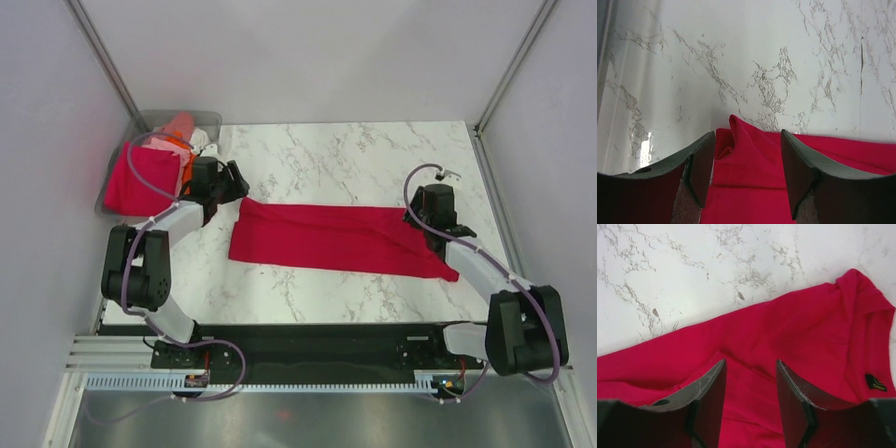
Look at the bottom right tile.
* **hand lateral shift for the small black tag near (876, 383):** right by 0.13 m
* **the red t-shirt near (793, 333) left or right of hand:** right
